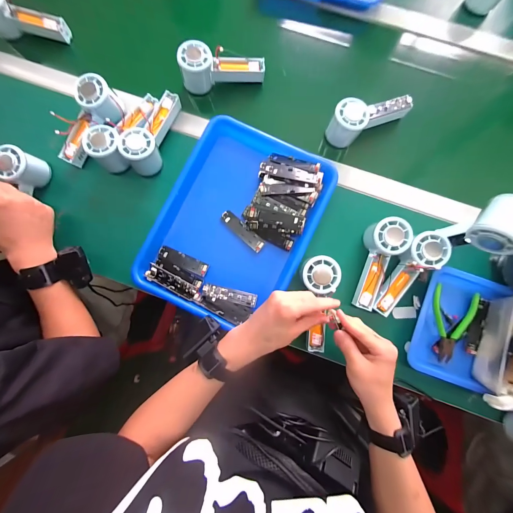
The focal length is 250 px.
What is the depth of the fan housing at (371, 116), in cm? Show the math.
Opposite edges: (325, 140), (409, 95)
Actual size across the view: about 16.7 cm
Size in the image = sqrt((409 - 325)^2 + (140 - 95)^2) = 95 px
Depth = focal length * actual size / size in the image = 250 * 16.7 / 95 = 43.9 cm
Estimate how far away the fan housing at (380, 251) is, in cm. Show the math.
Opposite edges: (402, 218), (351, 303)
Actual size across the view: about 16.4 cm
Size in the image = sqrt((402 - 351)^2 + (303 - 218)^2) = 99 px
Depth = focal length * actual size / size in the image = 250 * 16.4 / 99 = 41.4 cm
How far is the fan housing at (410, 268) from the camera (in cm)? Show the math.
Opposite edges: (373, 308), (445, 236)
Actual size across the view: about 16.3 cm
Size in the image = sqrt((445 - 373)^2 + (308 - 236)^2) = 102 px
Depth = focal length * actual size / size in the image = 250 * 16.3 / 102 = 40.0 cm
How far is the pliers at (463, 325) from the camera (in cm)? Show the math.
Opposite edges: (437, 283), (447, 362)
Actual size across the view: about 12.8 cm
Size in the image = sqrt((447 - 437)^2 + (362 - 283)^2) = 80 px
Depth = focal length * actual size / size in the image = 250 * 12.8 / 80 = 40.0 cm
